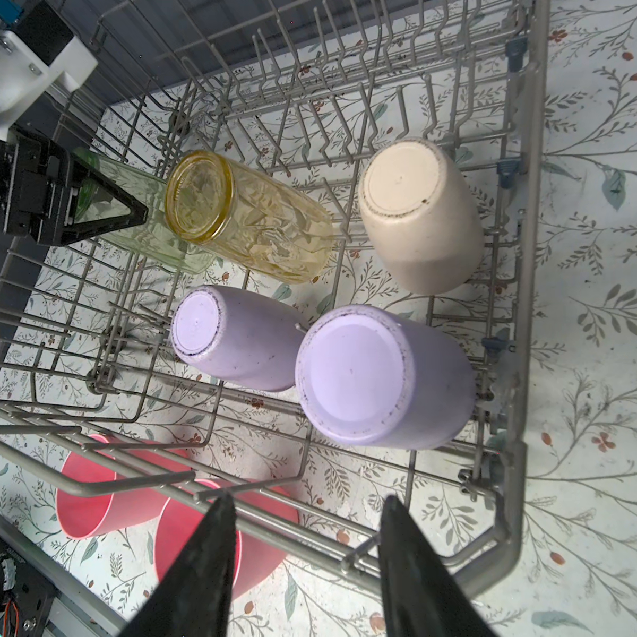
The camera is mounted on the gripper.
Check the wrist cam and decide if the hand goes up or down to aim at the pink cup located at (259, 558). Answer in a sentence.
To be aimed dead at the pink cup located at (259, 558), I should move in my camera view down.
Is the gap between the fingertips and the lilac cup located at (384, 372) smaller than 6 centimeters?
Nope.
Determine whether the beige cup located at (419, 208) is within 9 centimeters of the end-effector fingertips.
Nope.
